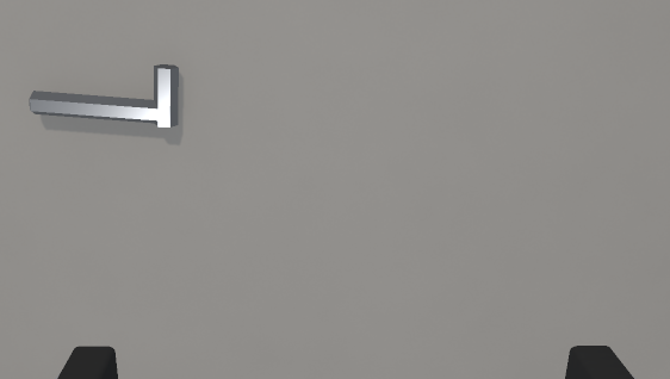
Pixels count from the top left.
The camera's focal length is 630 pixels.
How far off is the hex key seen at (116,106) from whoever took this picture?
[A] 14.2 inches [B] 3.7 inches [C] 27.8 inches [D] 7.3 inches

[D]

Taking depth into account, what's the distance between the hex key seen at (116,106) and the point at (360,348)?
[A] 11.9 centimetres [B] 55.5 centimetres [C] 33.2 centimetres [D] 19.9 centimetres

[A]

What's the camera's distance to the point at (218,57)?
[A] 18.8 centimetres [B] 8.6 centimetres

[A]

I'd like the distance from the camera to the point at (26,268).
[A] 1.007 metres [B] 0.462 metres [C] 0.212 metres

[C]

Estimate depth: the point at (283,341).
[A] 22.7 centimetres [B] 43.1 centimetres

[A]

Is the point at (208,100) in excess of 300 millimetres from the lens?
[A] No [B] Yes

[A]

